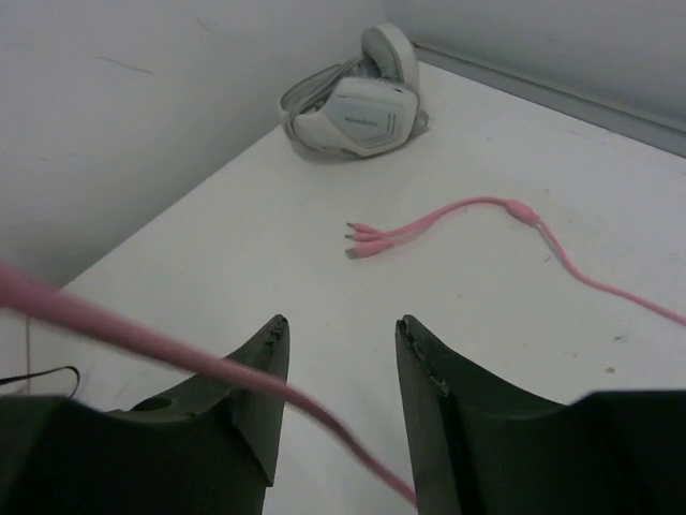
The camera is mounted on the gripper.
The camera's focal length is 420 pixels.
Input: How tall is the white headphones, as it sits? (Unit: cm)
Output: The white headphones rises 10.5 cm from the table.
